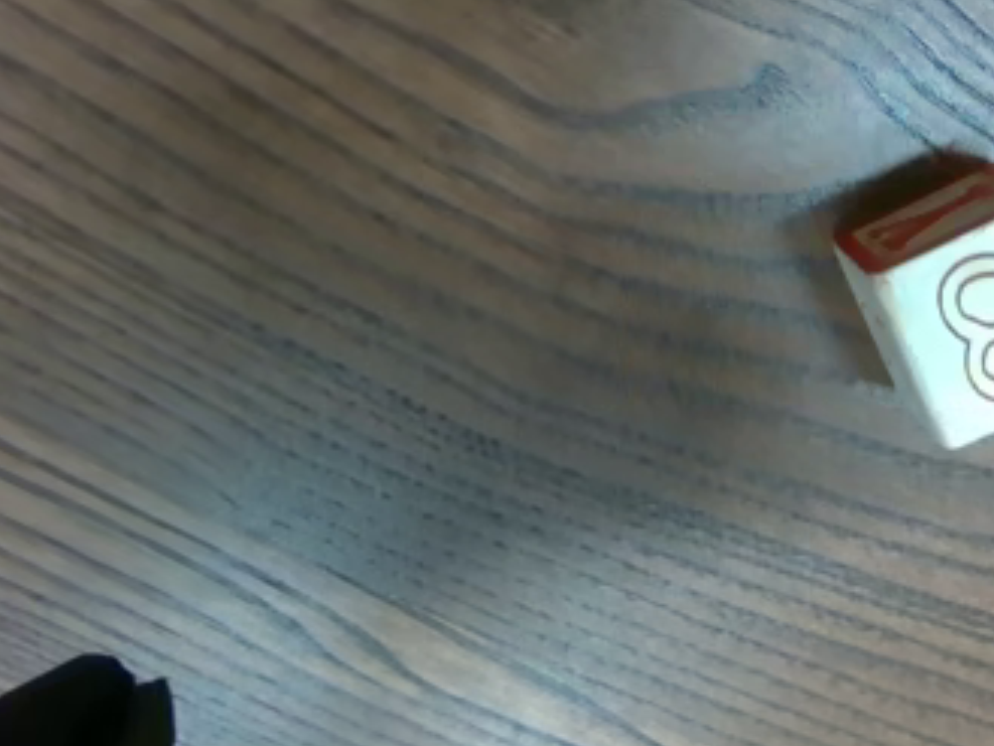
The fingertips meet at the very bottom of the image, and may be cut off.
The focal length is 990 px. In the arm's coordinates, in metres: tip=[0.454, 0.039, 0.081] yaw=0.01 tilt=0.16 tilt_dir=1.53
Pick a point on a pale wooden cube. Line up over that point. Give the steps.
Pale wooden cube: at (968, 267)
Where the gripper would land: (611, 416)
Offset right in the image: about 0.049 m
Offset up in the image: about 0.035 m
Image right, in the arm's axes = (cos(yaw), sin(yaw)) = (cos(0.01), sin(0.01)) = (1.000, 0.010)
Image up, in the arm's axes = (-sin(yaw), cos(yaw)) = (-0.010, 1.000)
Move = offset right * image right + offset up * image up = 0.049 * (1.000, 0.010) + 0.035 * (-0.010, 1.000) = (0.049, 0.035) m
Goal = tip + move = (0.454, 0.039) + (0.049, 0.035) = (0.503, 0.074) m
Distance to move = sqrt(0.049^2 + 0.035^2) = 0.060 m
Lined up already (within 0.02 m)? 0.060 >= 0.02, so no
